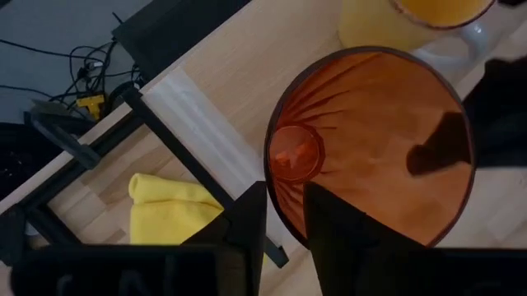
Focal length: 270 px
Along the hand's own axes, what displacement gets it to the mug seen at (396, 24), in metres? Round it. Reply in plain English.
That's 0.08 m right, 0.07 m up and 0.10 m forward.

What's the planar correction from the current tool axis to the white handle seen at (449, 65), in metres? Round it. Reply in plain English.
The in-plane displacement from the gripper axis to the white handle seen at (449, 65) amounts to 0.14 m right and 0.05 m up.

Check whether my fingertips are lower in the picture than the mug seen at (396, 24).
Yes.

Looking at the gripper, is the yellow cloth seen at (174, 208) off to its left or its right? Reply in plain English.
Left, as far as I can tell.

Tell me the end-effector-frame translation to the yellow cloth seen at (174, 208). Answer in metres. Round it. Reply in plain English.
The TCP reaches the yellow cloth seen at (174, 208) after a tool-frame translation of 0.14 m left, 0.14 m down and 0.22 m forward.

